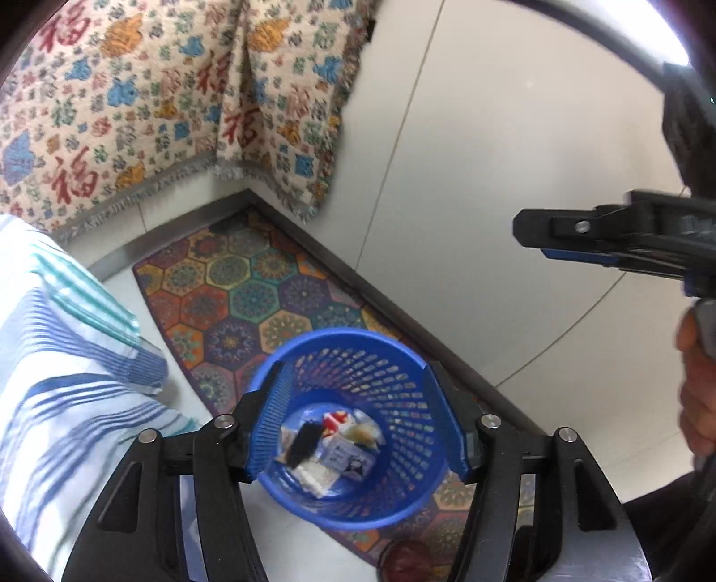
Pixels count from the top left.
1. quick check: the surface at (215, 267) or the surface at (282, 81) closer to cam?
the surface at (282, 81)
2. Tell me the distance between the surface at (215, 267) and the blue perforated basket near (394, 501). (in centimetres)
About 67.4 cm.
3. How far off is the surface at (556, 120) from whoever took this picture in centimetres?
It's about 22.3 cm away.
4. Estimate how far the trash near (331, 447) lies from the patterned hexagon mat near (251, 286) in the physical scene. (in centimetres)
I get 43.5 cm.
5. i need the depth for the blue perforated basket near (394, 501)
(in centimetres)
About 26.6 cm.
